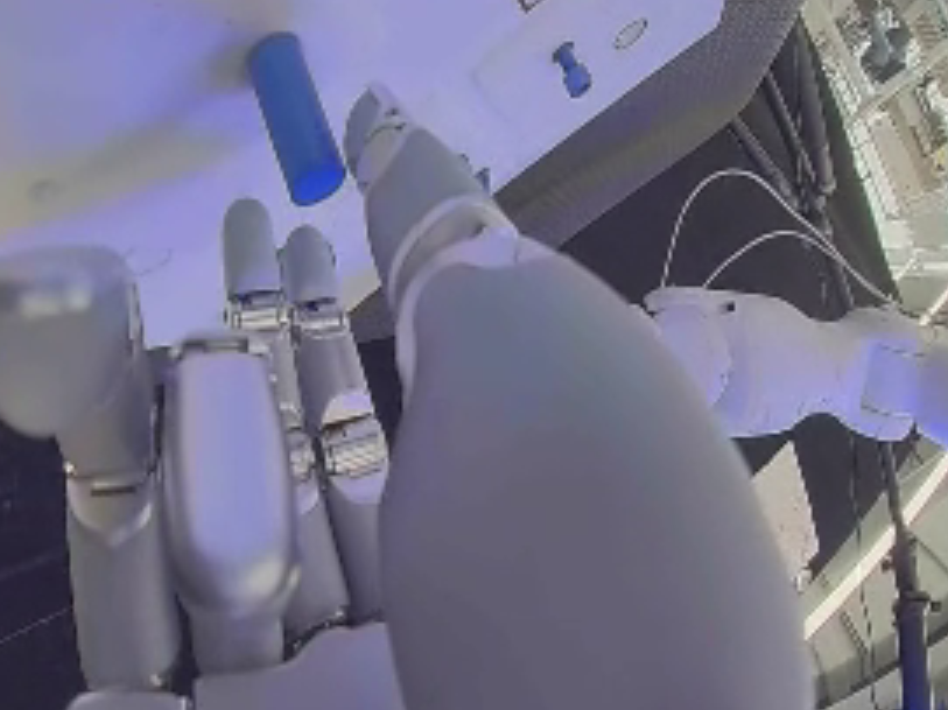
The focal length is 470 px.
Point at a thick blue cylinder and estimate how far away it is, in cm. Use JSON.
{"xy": [299, 131], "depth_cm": 11.4}
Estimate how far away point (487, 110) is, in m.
0.236
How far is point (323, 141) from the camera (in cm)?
11.6
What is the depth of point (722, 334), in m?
0.368
